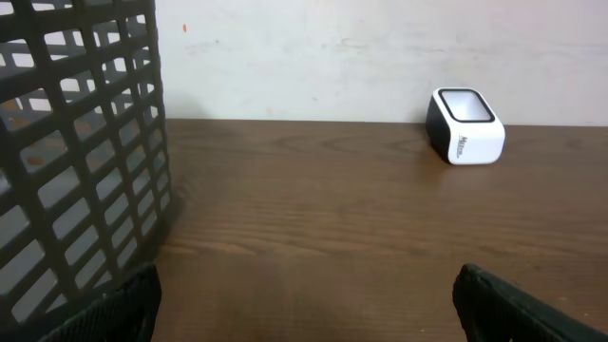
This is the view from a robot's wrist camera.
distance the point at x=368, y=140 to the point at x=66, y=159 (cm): 44.6
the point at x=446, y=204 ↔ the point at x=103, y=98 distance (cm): 37.8
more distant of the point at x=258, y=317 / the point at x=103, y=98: point at x=258, y=317
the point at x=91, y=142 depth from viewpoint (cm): 19.3
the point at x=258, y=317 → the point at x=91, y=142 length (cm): 18.4
